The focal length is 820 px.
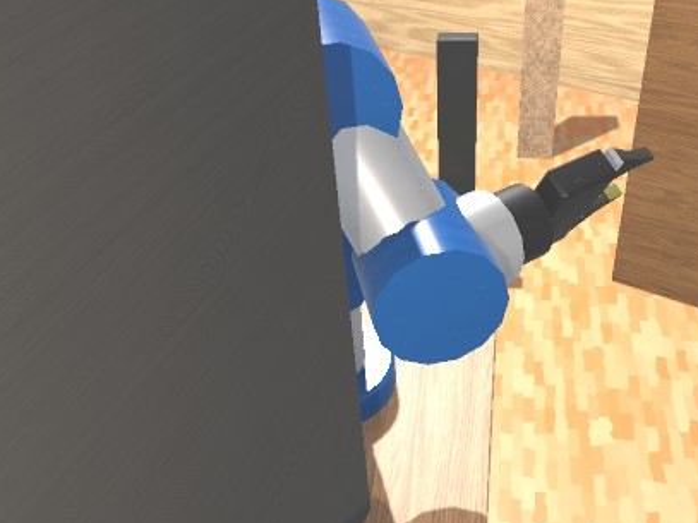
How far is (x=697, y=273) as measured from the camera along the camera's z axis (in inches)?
84.10

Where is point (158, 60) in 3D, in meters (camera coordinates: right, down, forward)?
(-0.074, -0.077, 0.337)

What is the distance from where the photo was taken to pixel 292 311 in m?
0.48

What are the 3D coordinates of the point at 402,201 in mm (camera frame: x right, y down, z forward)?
(40, -43, 617)

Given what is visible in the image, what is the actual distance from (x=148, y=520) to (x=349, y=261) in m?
0.34

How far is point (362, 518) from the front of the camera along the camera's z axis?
674mm

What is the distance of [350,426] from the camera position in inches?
23.98

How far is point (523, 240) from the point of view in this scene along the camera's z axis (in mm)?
658

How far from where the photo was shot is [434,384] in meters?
0.81

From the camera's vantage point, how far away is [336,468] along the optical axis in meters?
0.60

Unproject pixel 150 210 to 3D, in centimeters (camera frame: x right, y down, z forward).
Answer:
(-8.1, -2.0, 34.4)

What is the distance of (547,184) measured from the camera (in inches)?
26.07

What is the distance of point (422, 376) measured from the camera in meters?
0.83

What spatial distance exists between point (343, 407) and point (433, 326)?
0.302 ft
